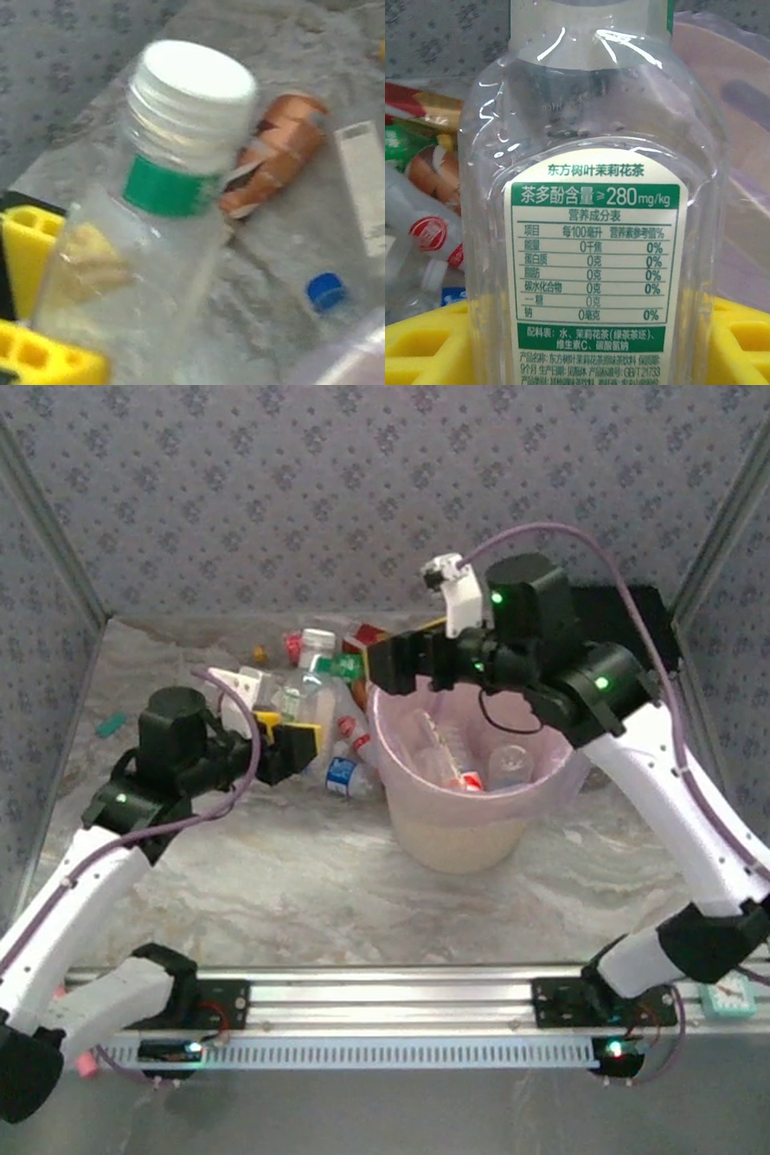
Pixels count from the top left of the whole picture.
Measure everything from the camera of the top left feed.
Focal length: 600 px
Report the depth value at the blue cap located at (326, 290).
About 48.8 cm.
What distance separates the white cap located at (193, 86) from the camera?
About 18.0 cm.
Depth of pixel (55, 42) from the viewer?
About 76.2 cm.
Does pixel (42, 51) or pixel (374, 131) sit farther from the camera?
Pixel (42, 51).
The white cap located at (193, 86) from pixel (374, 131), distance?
About 37.1 cm.
